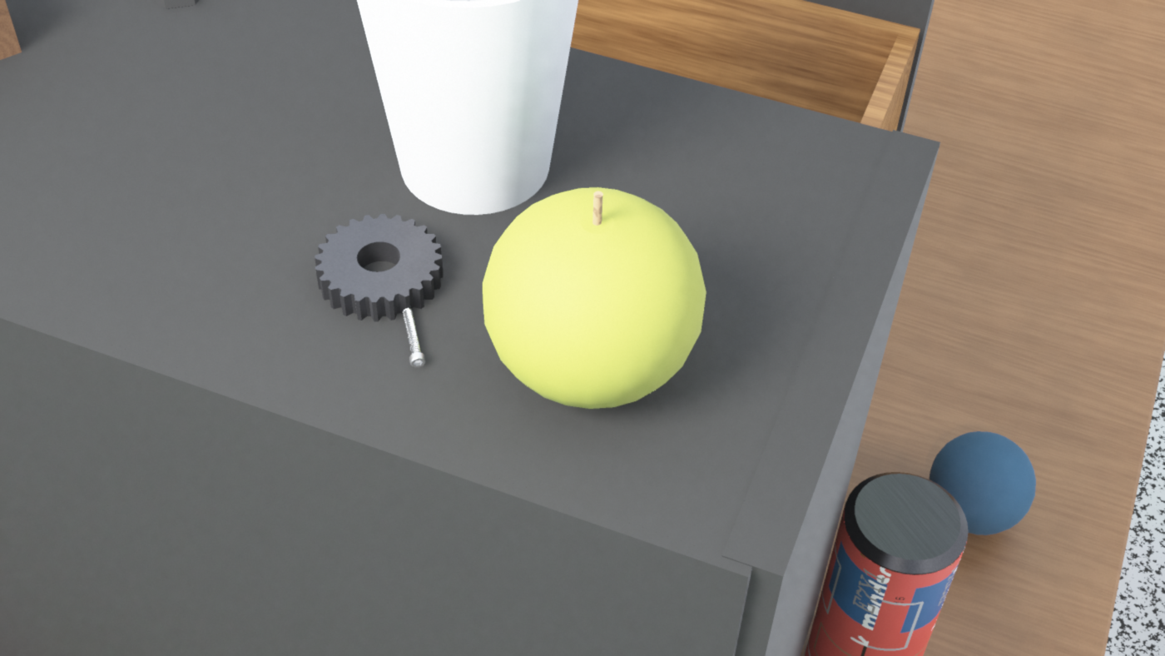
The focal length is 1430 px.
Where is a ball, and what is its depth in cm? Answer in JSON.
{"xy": [986, 479], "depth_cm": 73.2}
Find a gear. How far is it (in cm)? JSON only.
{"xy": [382, 286], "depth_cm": 43.8}
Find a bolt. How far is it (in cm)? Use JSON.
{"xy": [416, 353], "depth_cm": 42.5}
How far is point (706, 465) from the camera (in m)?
0.41
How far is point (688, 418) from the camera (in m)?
0.42
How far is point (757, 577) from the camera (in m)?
0.39
